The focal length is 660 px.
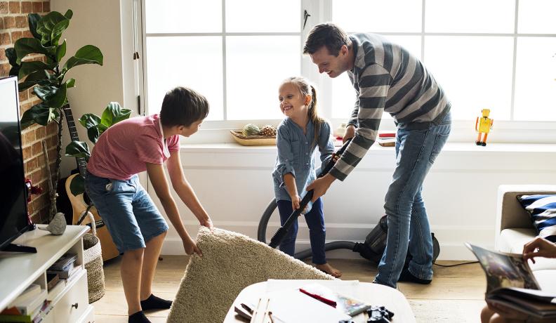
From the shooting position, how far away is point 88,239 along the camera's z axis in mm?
3221

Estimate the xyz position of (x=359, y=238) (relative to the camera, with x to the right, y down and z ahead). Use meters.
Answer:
(0.46, 0.44, 3.74)

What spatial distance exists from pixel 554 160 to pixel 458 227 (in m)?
0.63

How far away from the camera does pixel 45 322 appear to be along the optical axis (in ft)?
7.94

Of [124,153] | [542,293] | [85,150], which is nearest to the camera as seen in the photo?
[542,293]

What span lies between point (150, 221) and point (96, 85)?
3.78 feet

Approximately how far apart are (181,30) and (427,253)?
6.01 ft

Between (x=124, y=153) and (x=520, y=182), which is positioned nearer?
(x=124, y=153)

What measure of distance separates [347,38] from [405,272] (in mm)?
1335

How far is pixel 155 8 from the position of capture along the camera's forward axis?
3.73 m

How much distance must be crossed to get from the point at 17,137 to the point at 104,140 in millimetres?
380

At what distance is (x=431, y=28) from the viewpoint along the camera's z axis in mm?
3768

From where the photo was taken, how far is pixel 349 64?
2.77 metres

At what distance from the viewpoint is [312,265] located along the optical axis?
3602 millimetres

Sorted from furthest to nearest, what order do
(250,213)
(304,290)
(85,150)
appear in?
(250,213) → (85,150) → (304,290)

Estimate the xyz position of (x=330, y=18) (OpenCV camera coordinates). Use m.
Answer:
(0.30, -0.81, 3.73)

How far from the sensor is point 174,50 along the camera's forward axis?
3.78 metres

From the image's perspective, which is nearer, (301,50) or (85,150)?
(85,150)

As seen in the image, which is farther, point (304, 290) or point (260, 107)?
point (260, 107)

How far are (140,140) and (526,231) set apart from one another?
1.74m

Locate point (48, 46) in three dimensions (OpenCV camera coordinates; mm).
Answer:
(-1068, -535, 3076)

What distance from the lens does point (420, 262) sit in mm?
3359

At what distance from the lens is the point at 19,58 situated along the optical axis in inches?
117
